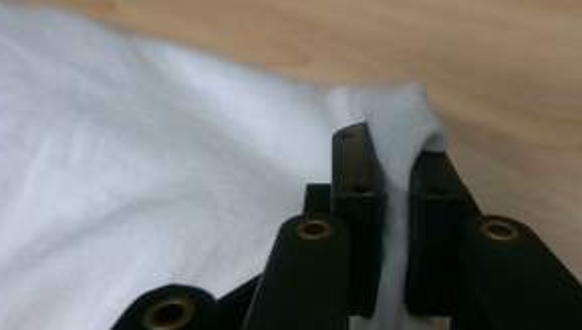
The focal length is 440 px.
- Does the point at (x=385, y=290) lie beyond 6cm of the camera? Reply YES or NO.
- YES.
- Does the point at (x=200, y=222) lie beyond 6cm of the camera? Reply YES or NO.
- YES.
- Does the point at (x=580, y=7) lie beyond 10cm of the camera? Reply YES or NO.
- YES.
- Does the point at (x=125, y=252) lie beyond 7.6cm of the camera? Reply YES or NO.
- YES.
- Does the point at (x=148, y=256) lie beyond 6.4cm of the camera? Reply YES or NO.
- YES.
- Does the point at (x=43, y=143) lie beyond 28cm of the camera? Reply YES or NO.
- NO.
